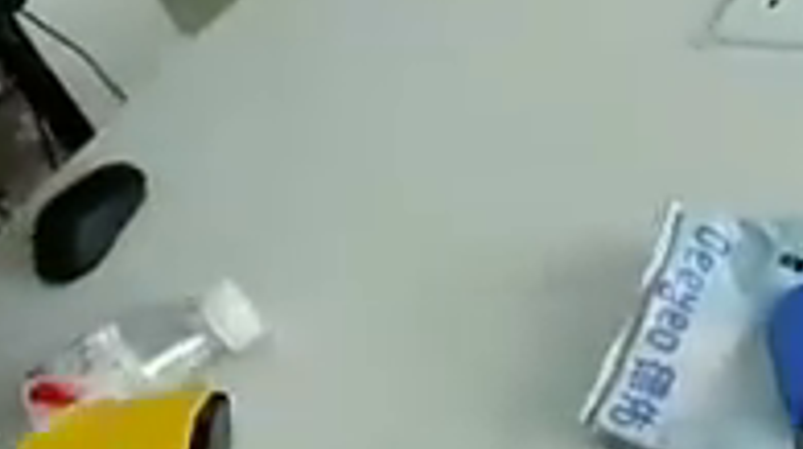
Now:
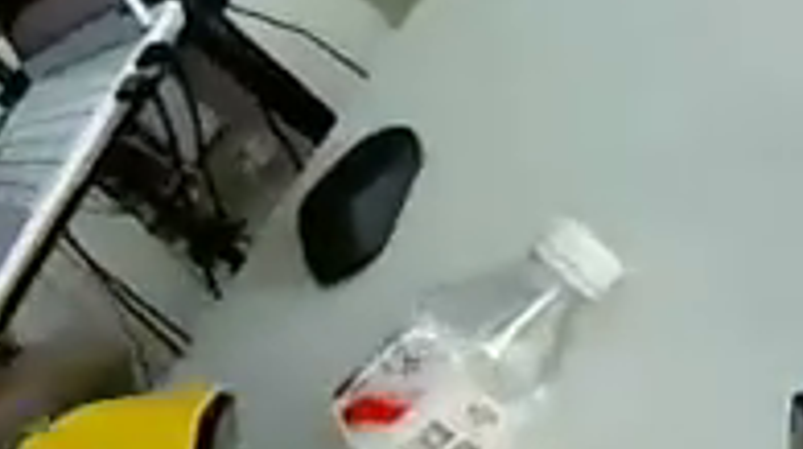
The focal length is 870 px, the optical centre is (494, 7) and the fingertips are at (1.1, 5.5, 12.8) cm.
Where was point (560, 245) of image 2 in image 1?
[217, 301]
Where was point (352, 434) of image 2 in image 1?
[32, 410]
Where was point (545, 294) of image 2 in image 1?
[196, 338]
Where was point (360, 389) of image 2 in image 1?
[46, 376]
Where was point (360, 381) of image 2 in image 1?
[48, 369]
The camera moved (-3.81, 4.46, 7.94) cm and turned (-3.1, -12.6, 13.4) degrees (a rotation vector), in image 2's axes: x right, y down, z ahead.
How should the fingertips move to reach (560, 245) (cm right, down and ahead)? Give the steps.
Same point in image 1: (217, 301)
Lens distortion: too large to triangulate
Depth by eye ≈ 30.4 cm
Right of the camera ≈ 2.4 cm
Down from the camera ≈ 8.6 cm
From the fingertips = (right, down, depth) − fingertips = (2.4, 8.6, 30.4) − (1.1, 5.5, 12.8) = (1.3, 3.1, 17.6) cm
Between the fingers? no
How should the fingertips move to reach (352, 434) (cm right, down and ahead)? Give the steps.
Same point in image 1: (32, 410)
Lens distortion: too large to triangulate
Depth by eye ≈ 27.7 cm
Right of the camera ≈ -5.0 cm
Down from the camera ≈ 15.1 cm
From the fingertips = (right, down, depth) − fingertips = (-5.0, 15.1, 27.7) − (1.1, 5.5, 12.8) = (-6.1, 9.6, 14.9) cm
Between the fingers? no
